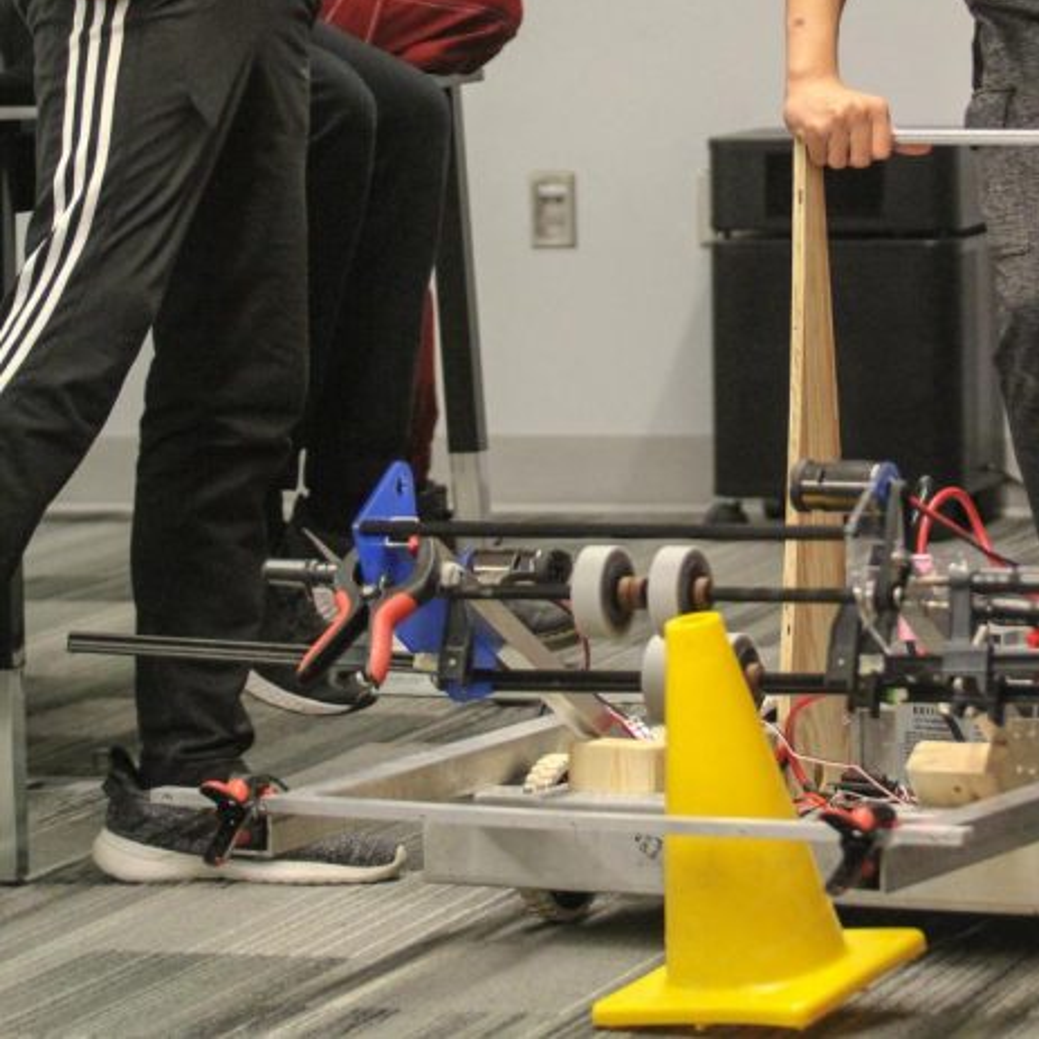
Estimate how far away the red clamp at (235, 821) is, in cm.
414.0
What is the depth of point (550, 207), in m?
9.162
